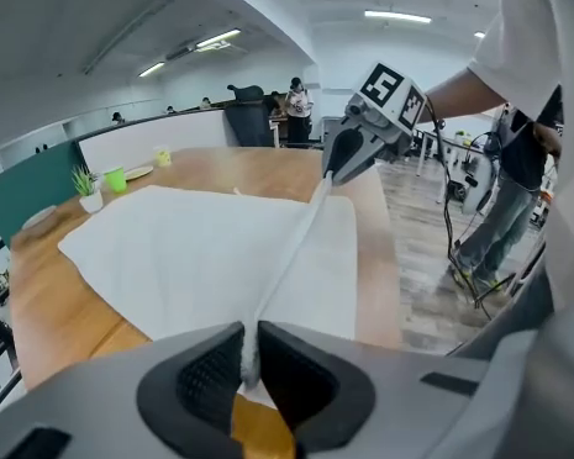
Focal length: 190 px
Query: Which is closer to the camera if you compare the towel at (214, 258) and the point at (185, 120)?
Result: the towel at (214, 258)
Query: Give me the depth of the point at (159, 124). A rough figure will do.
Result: 756 mm
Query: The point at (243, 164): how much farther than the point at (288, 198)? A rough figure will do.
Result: 206 mm
